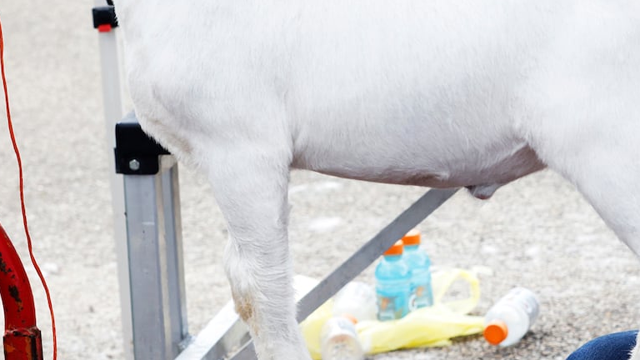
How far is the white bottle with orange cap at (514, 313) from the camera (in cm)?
337.9
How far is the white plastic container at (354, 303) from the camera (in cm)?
351.4
